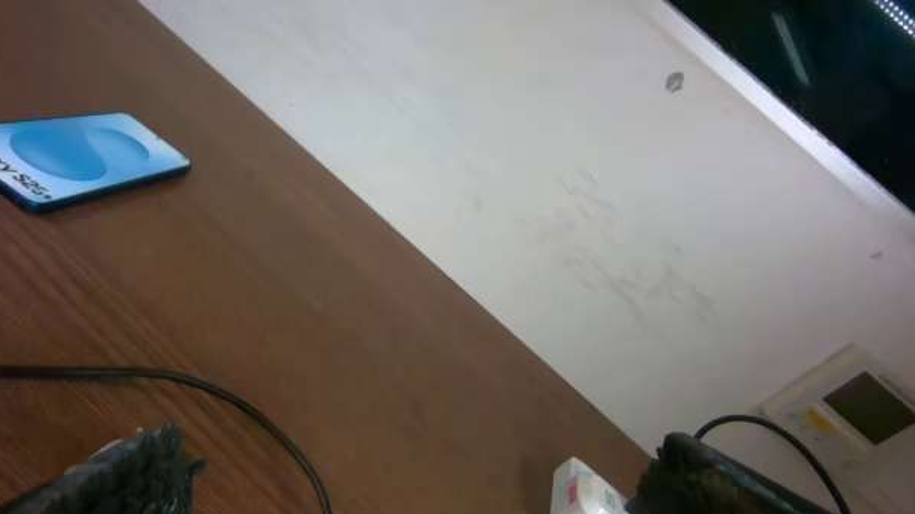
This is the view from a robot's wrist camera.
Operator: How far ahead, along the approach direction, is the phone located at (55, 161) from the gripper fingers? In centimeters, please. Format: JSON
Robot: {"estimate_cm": 26.0}
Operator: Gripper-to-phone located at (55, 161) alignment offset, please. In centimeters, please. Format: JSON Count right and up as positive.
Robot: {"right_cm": -25.3, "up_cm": 0.2}
